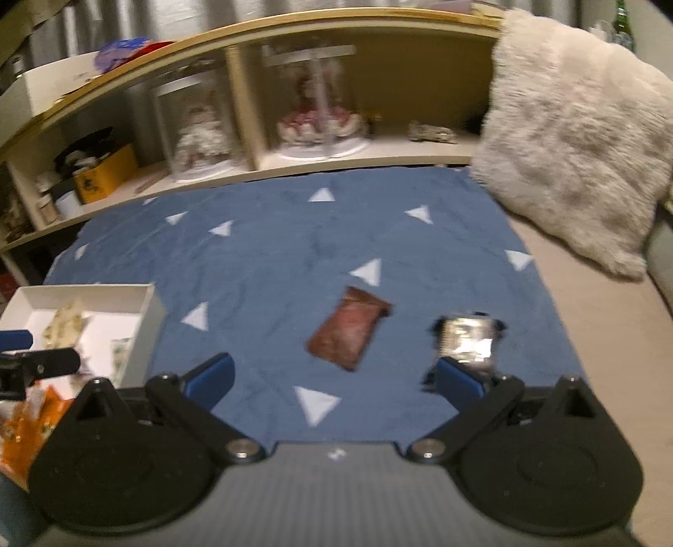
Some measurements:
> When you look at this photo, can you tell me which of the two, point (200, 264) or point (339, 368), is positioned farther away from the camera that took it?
point (200, 264)
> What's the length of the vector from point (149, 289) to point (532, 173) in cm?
53.5
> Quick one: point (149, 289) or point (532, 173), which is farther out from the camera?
point (532, 173)
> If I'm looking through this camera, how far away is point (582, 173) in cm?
31.1
